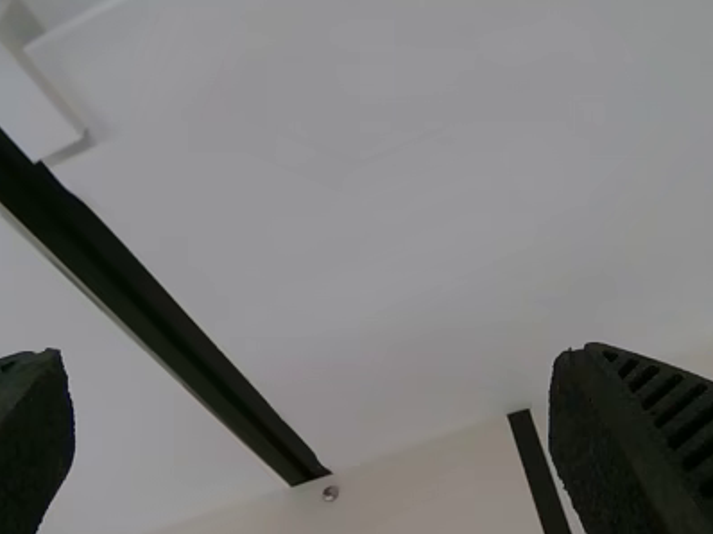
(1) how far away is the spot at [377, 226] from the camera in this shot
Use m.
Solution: Depth: 0.418 m.
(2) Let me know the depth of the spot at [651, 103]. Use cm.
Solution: That's 37.9 cm.
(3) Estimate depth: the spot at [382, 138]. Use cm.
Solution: It's 37.8 cm away.
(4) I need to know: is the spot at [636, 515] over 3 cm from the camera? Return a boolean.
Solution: True
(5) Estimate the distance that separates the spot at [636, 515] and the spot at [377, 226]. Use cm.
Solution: Looks like 34.3 cm.
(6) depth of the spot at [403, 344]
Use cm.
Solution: 49.0 cm from the camera.
